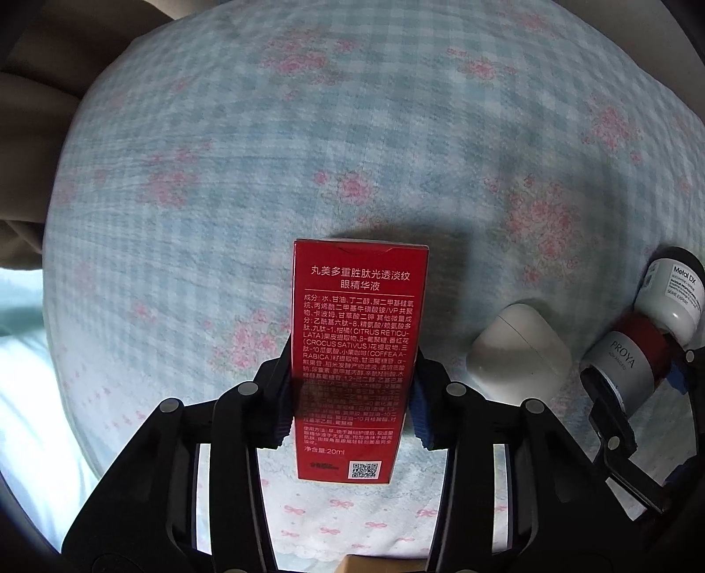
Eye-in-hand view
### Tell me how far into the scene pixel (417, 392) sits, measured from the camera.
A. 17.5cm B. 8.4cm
B

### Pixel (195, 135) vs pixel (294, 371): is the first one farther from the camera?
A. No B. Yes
B

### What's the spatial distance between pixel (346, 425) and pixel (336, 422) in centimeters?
0.4cm.

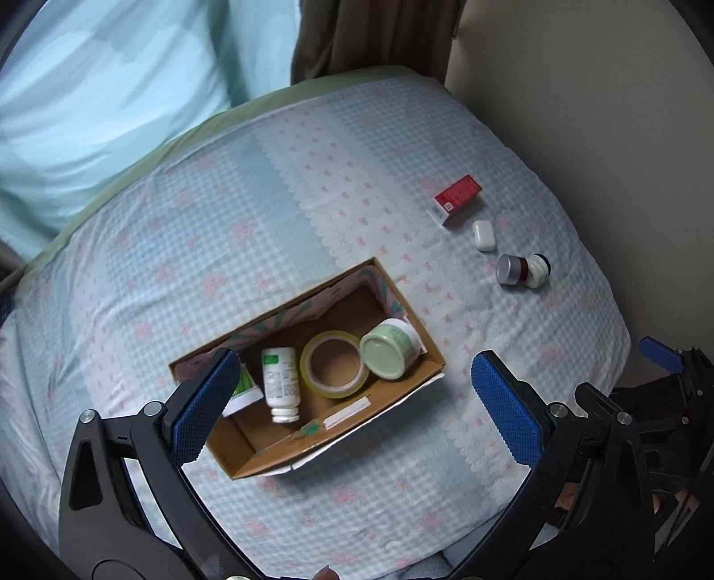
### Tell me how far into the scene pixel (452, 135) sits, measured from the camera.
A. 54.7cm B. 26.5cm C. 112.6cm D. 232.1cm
A

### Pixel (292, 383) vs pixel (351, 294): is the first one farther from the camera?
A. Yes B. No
B

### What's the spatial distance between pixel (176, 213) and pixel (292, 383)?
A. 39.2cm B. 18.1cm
A

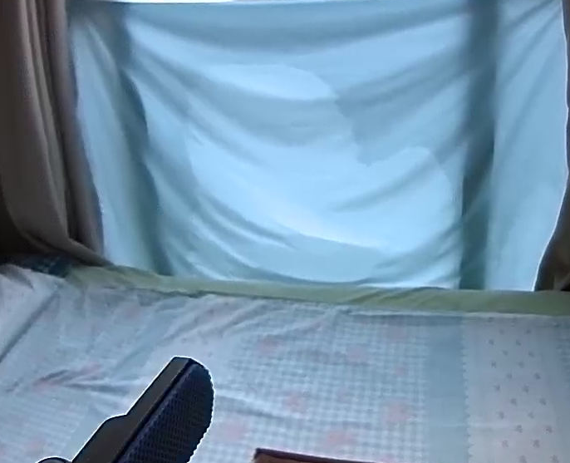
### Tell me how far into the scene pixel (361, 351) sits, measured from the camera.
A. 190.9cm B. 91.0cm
B

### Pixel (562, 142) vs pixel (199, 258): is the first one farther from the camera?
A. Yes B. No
B

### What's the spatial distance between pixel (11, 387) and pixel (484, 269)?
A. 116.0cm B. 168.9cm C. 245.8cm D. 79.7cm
A

